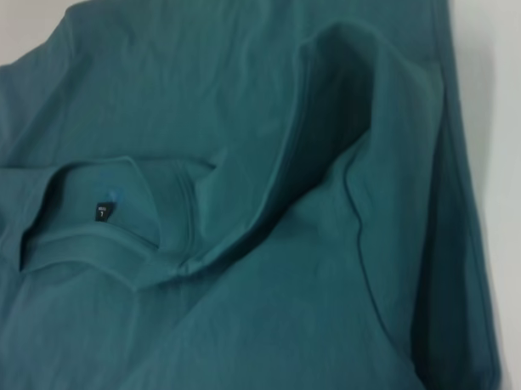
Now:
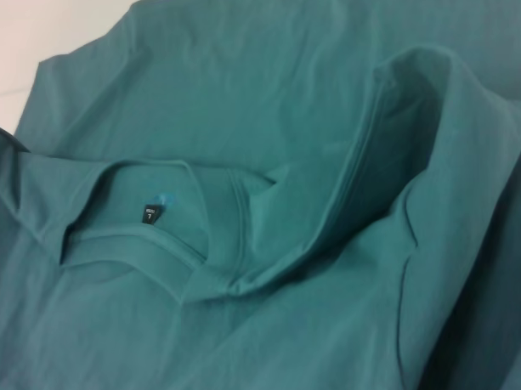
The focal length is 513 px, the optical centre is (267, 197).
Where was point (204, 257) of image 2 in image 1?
[156, 246]
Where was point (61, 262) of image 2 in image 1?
[21, 269]
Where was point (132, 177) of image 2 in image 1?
[82, 178]
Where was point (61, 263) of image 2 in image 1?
[21, 269]
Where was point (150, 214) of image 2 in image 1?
[102, 212]
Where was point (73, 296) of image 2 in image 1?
[35, 299]
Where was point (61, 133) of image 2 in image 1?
[10, 144]
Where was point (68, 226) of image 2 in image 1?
[24, 232]
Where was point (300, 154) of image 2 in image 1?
[237, 138]
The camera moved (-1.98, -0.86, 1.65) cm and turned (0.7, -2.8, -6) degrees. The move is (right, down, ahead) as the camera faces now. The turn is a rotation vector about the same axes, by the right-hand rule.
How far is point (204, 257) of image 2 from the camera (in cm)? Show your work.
Match in image 1: (156, 246)
Lens distortion: small
Corrected for the turn = (156, 246) rotated by (-0.7, 2.8, 6) degrees = (177, 241)
Disparity in x = 177 − 204 = -27 px
Pixels from centre = 177 − 267 = -90 px
Depth = (focal length × move right − pixels from centre × move ahead) ÷ disparity = (513 × (-1.98) − (-90) × 1.65) ÷ (-27) = (-1015.74 − (-148.5)) ÷ (-27) = -867.24 ÷ (-27) = 32.1 cm
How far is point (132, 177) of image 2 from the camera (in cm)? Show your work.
Match in image 1: (82, 178)
Lens distortion: small
Corrected for the turn = (82, 178) rotated by (-0.7, 2.8, 6) degrees = (113, 167)
Disparity in x = 113 − 132 = -19 px
Pixels from centre = 113 − 267 = -154 px
Depth = (focal length × move right − pixels from centre × move ahead) ÷ disparity = (513 × (-1.98) − (-154) × 1.65) ÷ (-19) = (-1015.74 − (-254.1)) ÷ (-19) = -761.64 ÷ (-19) = 40.1 cm
